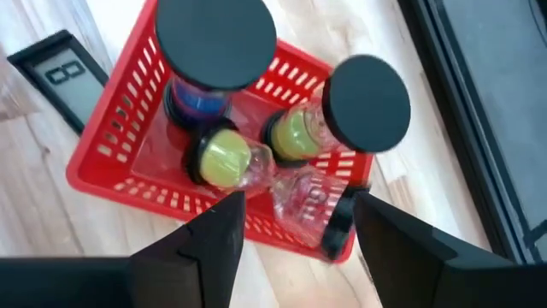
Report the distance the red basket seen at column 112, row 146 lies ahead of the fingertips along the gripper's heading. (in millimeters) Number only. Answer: 41
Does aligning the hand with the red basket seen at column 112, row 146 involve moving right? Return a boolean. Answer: false
